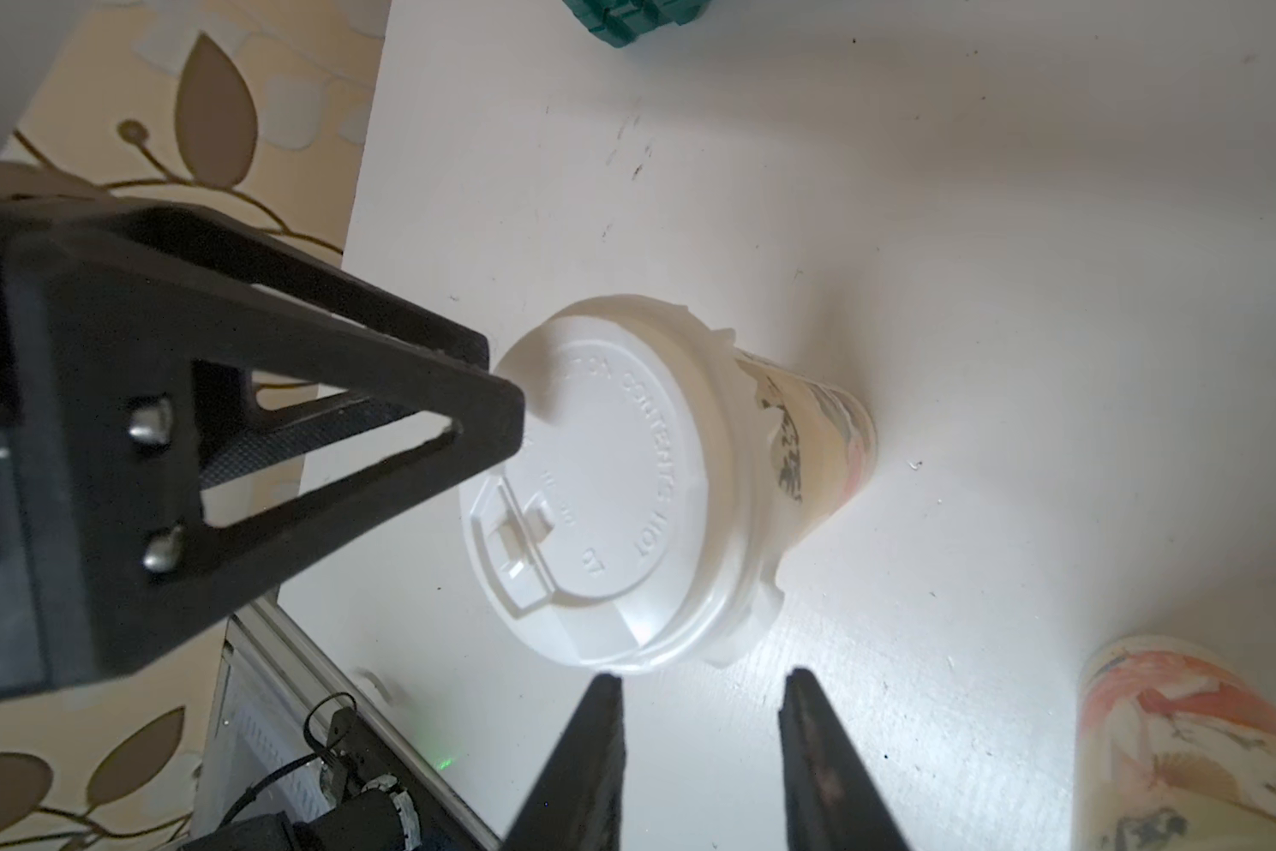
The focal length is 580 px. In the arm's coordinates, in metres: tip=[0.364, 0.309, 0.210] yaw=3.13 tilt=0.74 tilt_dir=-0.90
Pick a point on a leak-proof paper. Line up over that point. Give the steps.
Leak-proof paper: at (748, 622)
Going straight down, the gripper lands at: (909, 533)
Error right in the picture ≈ -0.012 m
Error up in the picture ≈ -0.001 m
Picture right, in the arm's axes = (cos(yaw), sin(yaw)) = (cos(3.13), sin(3.13)) = (-1.000, 0.012)
Picture up, in the arm's axes = (-sin(yaw), cos(yaw)) = (-0.012, -1.000)
Move = error right × picture right + error up × picture up = -0.012 × (-1.000, 0.012) + (-0.001) × (-0.012, -1.000) = (0.012, 0.001) m
New position = tip + move = (0.364, 0.309) + (0.012, 0.001) = (0.376, 0.310) m
Distance to move = √(0.012² + 0.001²) = 0.012 m
Lined up before the move (within 0.02 m)? 0.012 < 0.02, so yes
